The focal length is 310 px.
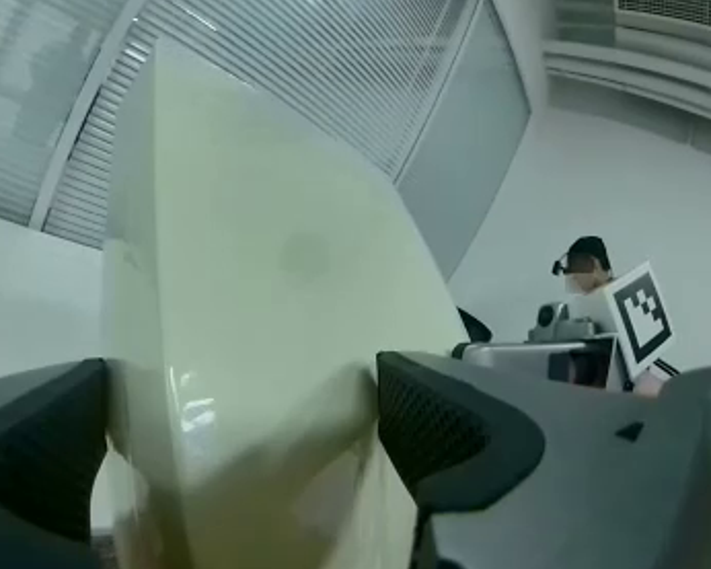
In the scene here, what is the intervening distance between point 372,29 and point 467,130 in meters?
0.782

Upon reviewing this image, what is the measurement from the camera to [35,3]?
0.208 metres

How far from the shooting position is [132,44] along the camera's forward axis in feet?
1.314

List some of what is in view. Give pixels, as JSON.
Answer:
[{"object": "folder", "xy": [259, 385]}]

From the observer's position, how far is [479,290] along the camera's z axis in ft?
6.735

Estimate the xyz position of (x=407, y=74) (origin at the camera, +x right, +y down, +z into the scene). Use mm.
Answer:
(237, -731, 1003)

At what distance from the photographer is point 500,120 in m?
1.634

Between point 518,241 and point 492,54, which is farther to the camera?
point 518,241

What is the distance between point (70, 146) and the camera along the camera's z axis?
40.8 cm

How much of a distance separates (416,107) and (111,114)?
1061 mm

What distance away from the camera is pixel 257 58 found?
0.617m

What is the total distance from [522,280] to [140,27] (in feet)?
7.220

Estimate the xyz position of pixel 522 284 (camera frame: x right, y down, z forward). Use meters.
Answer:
(1.024, 0.030, 1.967)

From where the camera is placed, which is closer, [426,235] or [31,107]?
[31,107]

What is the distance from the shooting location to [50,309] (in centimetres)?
33.8

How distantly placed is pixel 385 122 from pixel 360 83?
0.189m

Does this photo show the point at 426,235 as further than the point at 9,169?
Yes

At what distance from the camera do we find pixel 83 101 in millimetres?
379
